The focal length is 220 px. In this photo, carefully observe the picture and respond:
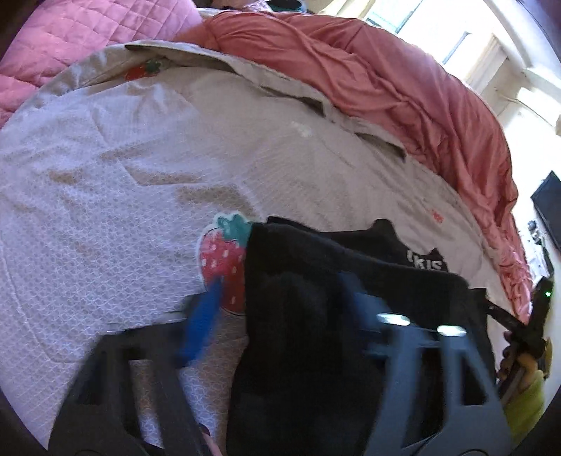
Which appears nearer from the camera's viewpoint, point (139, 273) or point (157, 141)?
point (139, 273)

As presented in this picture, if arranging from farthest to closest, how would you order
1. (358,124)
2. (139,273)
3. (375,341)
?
(358,124)
(139,273)
(375,341)

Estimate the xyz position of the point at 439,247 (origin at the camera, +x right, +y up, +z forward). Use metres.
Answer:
(0.280, -0.040, 0.304)

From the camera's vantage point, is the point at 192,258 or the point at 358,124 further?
the point at 358,124

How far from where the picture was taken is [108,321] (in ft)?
0.25

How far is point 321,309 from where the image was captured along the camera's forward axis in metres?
0.11

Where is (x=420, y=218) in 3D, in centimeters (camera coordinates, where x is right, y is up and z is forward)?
(24.4, 1.1, 31.8)

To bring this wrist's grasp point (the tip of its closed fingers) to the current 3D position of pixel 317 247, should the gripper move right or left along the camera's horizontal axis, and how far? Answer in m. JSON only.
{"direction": "right", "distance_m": 0.022}

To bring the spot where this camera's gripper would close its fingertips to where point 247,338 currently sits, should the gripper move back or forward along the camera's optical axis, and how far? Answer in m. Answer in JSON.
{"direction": "back", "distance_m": 0.021}

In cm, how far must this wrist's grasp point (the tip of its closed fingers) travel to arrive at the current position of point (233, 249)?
3.7

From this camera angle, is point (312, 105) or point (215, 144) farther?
point (312, 105)

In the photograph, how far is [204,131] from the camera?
0.634 ft

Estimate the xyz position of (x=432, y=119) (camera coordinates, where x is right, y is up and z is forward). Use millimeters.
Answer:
(420, 289, 431)

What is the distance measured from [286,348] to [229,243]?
77 mm

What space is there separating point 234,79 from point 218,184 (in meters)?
0.21

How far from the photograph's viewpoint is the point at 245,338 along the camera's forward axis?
11.0 cm

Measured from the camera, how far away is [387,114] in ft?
1.42

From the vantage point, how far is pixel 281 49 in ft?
1.14

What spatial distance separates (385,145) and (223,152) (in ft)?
1.25

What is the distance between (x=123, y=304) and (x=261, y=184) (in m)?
0.14

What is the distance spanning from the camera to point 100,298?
0.265ft

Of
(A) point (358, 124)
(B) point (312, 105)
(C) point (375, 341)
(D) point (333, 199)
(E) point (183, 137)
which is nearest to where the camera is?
(C) point (375, 341)

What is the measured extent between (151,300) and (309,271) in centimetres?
8.9

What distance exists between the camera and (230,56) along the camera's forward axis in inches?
10.00

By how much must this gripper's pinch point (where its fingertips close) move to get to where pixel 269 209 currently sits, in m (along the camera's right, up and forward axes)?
(-0.008, 0.047, 0.044)

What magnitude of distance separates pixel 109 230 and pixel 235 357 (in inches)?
4.19

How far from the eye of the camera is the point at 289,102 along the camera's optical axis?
0.32m
